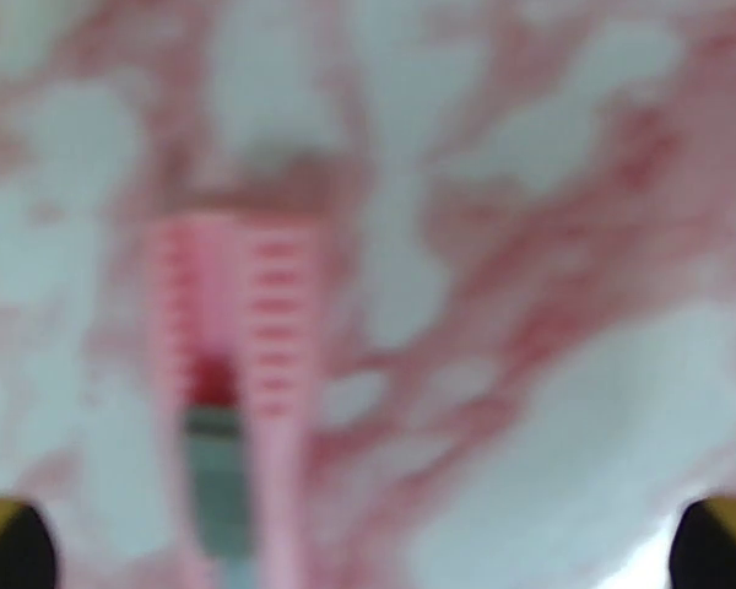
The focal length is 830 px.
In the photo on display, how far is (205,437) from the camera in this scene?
0.151m

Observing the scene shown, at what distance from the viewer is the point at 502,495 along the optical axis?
15.7 centimetres

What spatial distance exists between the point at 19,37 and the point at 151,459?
95 mm

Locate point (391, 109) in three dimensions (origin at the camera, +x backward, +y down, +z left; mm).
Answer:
(-142, -32, -4)

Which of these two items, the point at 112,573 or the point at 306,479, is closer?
the point at 306,479

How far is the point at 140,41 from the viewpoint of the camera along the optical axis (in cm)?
14.9

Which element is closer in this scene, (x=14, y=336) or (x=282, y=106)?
(x=282, y=106)

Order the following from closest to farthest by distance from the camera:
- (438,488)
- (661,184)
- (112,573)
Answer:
(661,184), (438,488), (112,573)

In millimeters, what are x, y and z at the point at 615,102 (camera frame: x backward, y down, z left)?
(-133, -32, -43)

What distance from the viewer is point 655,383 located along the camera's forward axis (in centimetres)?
14.5

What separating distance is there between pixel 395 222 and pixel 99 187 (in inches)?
2.40

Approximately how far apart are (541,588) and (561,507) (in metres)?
0.021

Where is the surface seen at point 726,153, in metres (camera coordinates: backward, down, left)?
(-0.131, -0.023, -0.063)

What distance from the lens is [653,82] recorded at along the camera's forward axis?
0.430 feet

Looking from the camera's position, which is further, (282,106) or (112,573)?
(112,573)

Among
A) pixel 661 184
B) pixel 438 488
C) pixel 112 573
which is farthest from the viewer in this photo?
pixel 112 573

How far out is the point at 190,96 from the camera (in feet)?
0.490

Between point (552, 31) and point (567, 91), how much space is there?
0.035 ft

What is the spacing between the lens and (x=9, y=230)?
16.7 centimetres

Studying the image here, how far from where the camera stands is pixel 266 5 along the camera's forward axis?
0.142 metres

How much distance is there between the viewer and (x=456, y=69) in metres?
0.138

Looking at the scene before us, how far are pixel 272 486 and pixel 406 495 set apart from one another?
2.7 cm
